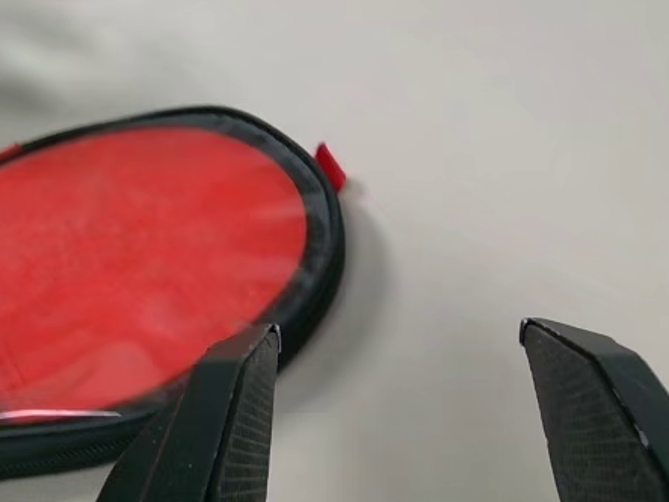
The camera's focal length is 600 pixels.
For pixel (595, 409) versus pixel (174, 340), closer to the camera is pixel (595, 409).
Looking through the camera, pixel (171, 342) is about 20.9cm away.
The range from the camera to pixel (361, 298) is 23.5cm.
The range from the camera to pixel (233, 318) is 21.4cm.
The z-distance from the camera to pixel (67, 292) is 22.3cm.
The distance from the camera to pixel (257, 306) is 21.7cm.
As the crow flies, pixel (67, 292) to pixel (361, 298) is 11.2cm.
